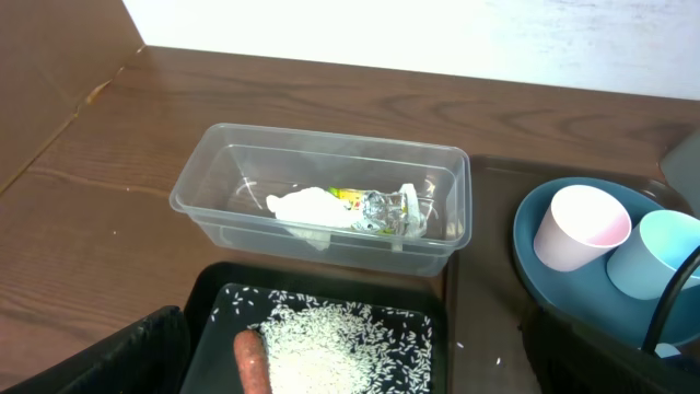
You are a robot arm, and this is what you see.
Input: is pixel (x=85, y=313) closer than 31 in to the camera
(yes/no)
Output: Yes.
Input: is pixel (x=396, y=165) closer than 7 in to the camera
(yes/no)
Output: No.
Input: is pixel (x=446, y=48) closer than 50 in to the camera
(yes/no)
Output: Yes.
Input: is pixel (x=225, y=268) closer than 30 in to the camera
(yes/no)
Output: Yes.
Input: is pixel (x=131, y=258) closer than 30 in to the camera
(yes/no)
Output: Yes.
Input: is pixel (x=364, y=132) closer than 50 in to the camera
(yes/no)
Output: Yes.
